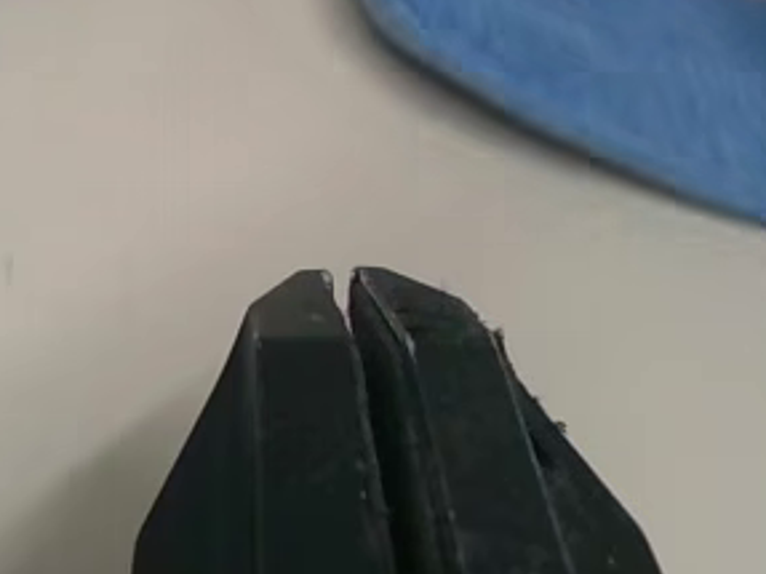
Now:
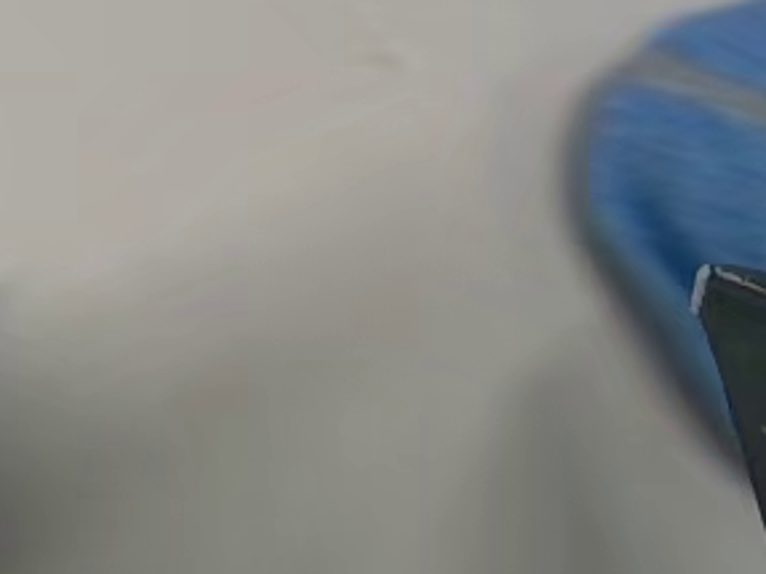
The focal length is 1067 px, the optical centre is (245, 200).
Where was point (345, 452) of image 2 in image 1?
out of view
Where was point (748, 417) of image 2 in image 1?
on the gripper
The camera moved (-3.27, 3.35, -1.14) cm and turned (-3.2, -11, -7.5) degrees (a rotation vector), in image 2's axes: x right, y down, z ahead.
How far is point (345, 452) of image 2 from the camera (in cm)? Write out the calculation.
In image 1: out of view, so can't triangulate
Depth by eye ≈ 11.4 cm
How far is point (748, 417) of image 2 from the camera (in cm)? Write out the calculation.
In image 1: it moves with the camera, so can't triangulate
Depth by eye ≈ 9.2 cm
